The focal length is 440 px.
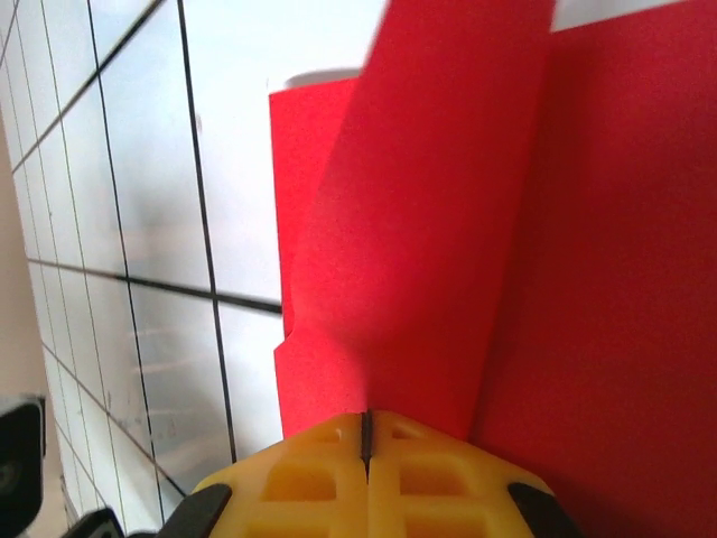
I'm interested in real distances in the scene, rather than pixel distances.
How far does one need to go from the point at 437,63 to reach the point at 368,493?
0.063 meters

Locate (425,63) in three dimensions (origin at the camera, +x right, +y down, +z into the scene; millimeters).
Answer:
(10, -32, 66)

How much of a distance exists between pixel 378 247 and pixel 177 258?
0.116 metres

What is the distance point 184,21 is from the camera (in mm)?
136

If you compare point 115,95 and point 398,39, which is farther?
point 115,95

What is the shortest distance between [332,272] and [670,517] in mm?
64

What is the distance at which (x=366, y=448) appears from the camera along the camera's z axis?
7.3 cm

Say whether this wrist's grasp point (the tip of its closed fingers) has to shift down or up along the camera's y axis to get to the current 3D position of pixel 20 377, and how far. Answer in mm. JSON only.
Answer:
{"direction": "down", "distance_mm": 94}

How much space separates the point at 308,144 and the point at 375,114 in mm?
24

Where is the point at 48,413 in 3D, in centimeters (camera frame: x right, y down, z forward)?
(-40.1, 18.0, 56.7)

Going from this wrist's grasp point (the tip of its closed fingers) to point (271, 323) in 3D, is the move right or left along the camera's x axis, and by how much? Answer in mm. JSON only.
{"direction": "left", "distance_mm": 26}

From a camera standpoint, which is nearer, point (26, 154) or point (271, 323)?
point (271, 323)

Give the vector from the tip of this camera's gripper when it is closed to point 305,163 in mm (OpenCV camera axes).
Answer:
(-13, -58, 1)

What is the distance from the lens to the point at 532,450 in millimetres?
69

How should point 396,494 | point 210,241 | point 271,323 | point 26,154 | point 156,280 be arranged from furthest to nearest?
point 26,154 > point 156,280 > point 210,241 > point 271,323 > point 396,494

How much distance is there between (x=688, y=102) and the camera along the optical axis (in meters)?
0.050

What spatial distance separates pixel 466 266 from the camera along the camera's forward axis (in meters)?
0.070

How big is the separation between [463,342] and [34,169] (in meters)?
0.453

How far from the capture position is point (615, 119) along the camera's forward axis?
55 mm

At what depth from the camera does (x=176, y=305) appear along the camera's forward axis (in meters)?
0.176

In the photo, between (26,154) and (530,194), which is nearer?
(530,194)

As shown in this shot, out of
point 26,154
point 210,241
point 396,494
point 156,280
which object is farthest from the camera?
point 26,154

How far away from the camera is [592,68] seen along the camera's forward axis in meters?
0.056

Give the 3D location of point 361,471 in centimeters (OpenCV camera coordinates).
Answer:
(0.0, 3.0, 6.6)

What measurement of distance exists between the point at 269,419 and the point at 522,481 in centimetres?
8.8

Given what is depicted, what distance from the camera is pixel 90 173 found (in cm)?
24.8

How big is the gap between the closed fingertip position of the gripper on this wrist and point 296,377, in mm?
26
